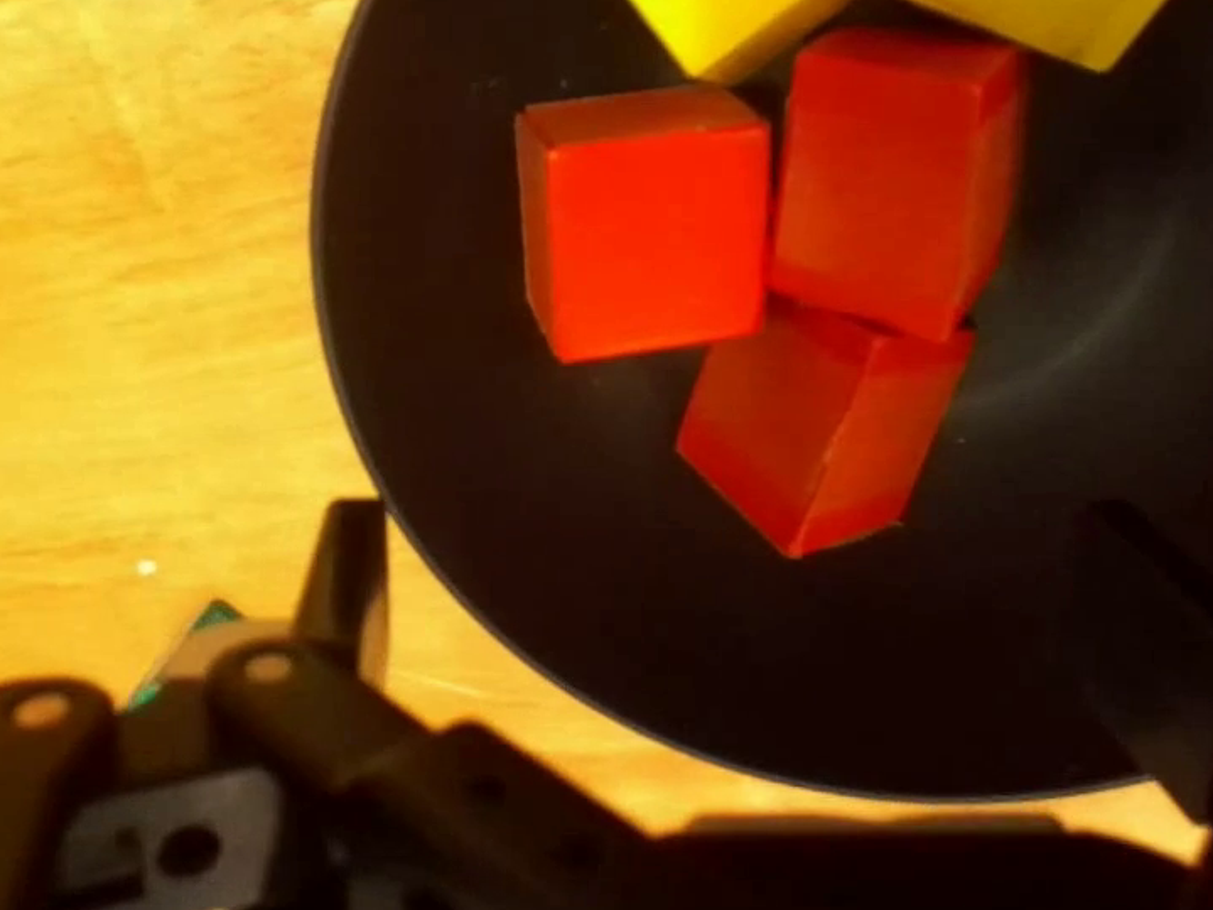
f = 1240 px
Estimate the bright red block seen at (817, 406)'s real width, not how big it looks in the image.
[a] 0.041 meters
[b] 0.086 meters
a
